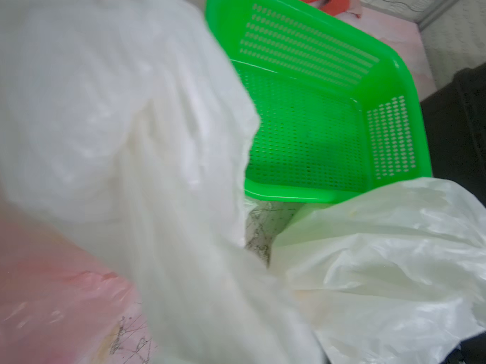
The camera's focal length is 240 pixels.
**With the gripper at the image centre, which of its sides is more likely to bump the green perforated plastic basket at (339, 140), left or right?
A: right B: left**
A: right

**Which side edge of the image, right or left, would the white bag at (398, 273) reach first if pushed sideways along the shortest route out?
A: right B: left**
A: right

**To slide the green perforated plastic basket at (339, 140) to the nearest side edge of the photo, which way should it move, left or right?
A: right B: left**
A: right

